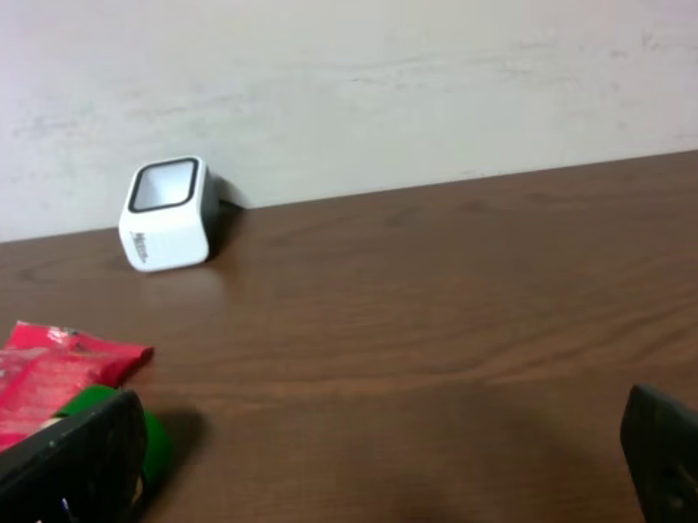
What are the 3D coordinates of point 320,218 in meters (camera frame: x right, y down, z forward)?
(-0.033, -0.052, 0.575)

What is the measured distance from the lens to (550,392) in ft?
0.96

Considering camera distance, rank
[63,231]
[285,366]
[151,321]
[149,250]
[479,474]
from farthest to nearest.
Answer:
[63,231] → [149,250] → [151,321] → [285,366] → [479,474]

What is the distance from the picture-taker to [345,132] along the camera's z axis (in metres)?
0.58

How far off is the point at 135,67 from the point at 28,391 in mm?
381

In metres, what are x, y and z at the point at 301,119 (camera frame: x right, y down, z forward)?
(-0.056, -0.171, 0.574)

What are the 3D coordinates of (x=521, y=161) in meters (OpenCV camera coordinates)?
(0.219, -0.127, 0.585)

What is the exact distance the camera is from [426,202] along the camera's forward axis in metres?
0.56

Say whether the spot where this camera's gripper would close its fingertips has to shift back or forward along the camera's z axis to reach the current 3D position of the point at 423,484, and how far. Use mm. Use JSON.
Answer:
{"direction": "forward", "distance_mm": 162}

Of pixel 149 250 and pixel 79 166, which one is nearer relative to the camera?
pixel 149 250

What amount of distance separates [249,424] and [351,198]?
1.168 feet

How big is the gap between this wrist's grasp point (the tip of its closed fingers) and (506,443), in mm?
206

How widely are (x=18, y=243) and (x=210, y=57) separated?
39.0cm

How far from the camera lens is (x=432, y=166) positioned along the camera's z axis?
59.4 cm

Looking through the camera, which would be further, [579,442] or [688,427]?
[579,442]

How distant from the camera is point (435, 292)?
0.41 meters

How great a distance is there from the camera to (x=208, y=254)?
0.54 m

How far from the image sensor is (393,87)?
0.55m

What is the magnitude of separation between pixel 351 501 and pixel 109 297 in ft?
1.18

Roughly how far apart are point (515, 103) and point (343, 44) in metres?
0.21

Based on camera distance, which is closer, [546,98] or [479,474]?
[479,474]

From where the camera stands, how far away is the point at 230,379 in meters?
0.36

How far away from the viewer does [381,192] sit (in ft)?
1.99

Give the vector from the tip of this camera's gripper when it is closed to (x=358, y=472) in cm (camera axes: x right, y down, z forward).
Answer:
(0.0, 8.7, 17.6)

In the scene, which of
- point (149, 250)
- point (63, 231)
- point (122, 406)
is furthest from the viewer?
point (63, 231)

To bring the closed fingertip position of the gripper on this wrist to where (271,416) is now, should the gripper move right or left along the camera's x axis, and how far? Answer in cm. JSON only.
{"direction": "left", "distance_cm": 5.7}

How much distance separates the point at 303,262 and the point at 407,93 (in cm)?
23.7
